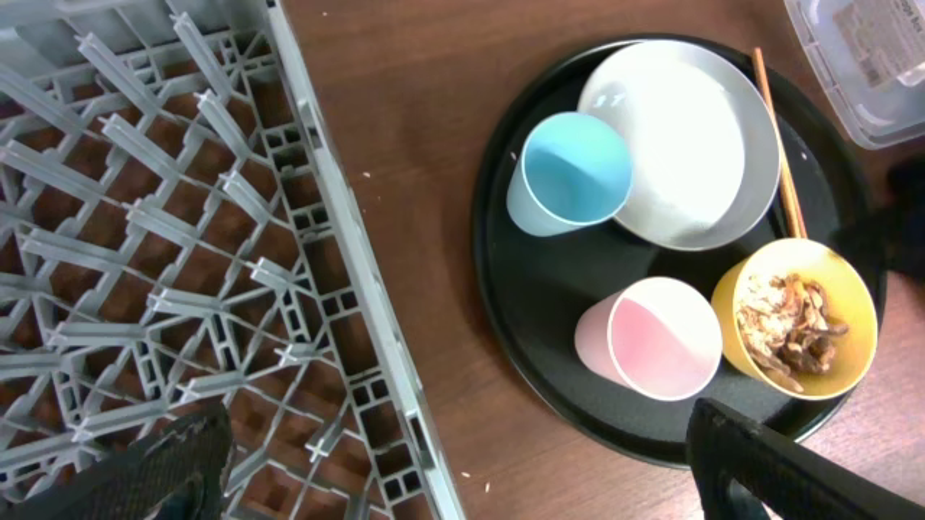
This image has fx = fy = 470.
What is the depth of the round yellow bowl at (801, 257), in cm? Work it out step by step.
Real span ≈ 12.3 cm
Edge pixels: (723, 279), (873, 353)
Span in pixels = √((873 − 723)² + (353 − 279)²) = 167 px
Distance = focal length × real span ÷ span in pixels = 470 × 12.3 ÷ 167 = 34.6 cm
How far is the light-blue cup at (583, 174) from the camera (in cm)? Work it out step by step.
Real span ≈ 7.9 cm
Edge pixels: (515, 174), (630, 174)
Span in pixels = 630 − 515 = 115 px
Distance = focal length × real span ÷ span in pixels = 470 × 7.9 ÷ 115 = 32.3 cm
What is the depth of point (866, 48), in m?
0.413
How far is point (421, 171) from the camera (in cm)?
38.4
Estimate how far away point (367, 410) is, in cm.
33.3
